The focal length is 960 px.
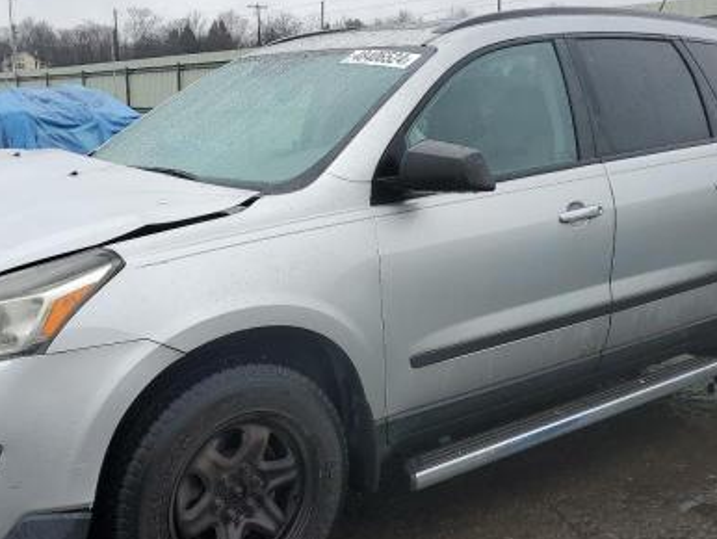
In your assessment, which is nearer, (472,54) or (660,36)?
(472,54)

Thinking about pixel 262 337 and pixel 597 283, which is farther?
pixel 597 283

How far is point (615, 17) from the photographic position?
4265 millimetres

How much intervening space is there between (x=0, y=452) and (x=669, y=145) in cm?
302

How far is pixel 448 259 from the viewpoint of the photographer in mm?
3243

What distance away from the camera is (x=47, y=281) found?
2.52m

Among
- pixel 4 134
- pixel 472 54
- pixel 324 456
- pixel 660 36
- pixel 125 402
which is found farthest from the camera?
pixel 4 134

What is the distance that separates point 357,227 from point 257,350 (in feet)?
1.68

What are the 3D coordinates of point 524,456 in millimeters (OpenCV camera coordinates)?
(753, 848, 4332)

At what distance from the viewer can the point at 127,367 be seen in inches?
99.7

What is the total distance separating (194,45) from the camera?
54.7m

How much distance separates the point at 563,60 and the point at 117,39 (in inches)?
2685

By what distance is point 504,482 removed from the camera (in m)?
4.03

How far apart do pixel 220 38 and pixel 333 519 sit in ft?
186

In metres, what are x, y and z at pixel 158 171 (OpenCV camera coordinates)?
(-0.72, -0.35, 3.45)

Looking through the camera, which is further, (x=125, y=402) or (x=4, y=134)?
(x=4, y=134)

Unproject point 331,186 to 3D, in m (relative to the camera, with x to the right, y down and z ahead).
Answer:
(-0.09, -0.26, 3.07)

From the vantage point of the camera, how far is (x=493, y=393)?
3504 millimetres

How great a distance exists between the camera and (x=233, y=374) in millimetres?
2775

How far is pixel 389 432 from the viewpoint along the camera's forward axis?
126 inches

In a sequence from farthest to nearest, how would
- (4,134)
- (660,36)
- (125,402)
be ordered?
(4,134) > (660,36) > (125,402)

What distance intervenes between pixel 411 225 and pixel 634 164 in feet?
4.08

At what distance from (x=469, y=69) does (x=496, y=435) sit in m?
1.35
